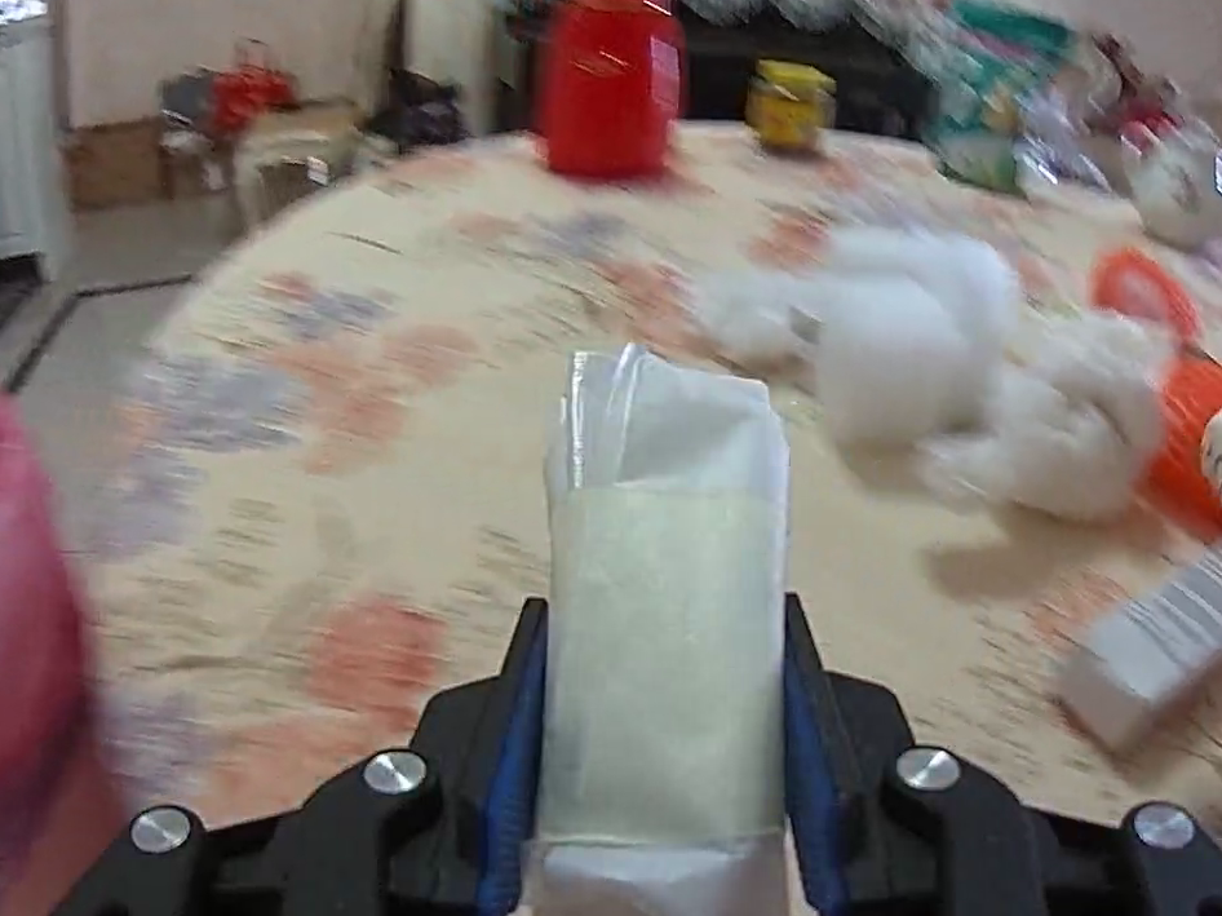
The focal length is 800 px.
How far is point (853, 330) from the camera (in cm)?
32.7
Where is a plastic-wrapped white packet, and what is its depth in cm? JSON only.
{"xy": [655, 852], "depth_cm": 8.8}
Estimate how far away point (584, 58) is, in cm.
68.8
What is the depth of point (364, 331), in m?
0.412
